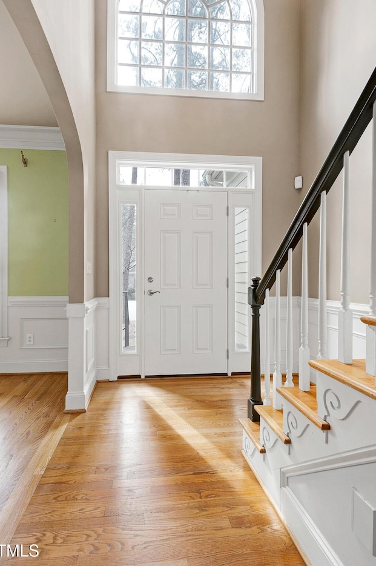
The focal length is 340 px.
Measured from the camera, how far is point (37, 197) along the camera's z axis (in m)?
3.80

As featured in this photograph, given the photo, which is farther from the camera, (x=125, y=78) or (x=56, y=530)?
(x=125, y=78)

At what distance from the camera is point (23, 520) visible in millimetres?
1489

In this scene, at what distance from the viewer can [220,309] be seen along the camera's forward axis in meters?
3.58

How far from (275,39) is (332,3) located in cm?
67

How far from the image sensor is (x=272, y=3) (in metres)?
3.56

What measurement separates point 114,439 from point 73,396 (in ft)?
2.11

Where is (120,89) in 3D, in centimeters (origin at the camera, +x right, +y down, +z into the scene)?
(-67, -190, 338)

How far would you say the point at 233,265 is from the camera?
3.60 metres

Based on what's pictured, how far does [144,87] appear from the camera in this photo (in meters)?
3.41

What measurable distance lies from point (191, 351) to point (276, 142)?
93.1 inches

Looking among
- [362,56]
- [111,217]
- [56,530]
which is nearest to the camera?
[56,530]

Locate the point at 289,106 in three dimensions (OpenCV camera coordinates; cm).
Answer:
(108, -186, 361)

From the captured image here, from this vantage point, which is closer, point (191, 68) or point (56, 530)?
point (56, 530)

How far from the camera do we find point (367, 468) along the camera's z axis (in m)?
0.93

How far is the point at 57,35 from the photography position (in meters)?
1.93

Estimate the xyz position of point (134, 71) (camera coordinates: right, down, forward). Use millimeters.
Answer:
(-547, -2148, 3477)

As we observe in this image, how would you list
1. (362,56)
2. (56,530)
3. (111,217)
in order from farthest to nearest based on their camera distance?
(111,217) → (362,56) → (56,530)

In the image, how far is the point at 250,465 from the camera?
1.88m

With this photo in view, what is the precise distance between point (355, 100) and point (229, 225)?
4.92ft

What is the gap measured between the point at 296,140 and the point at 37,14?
2812 millimetres

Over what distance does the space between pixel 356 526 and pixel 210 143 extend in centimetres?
332

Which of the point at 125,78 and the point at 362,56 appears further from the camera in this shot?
the point at 125,78
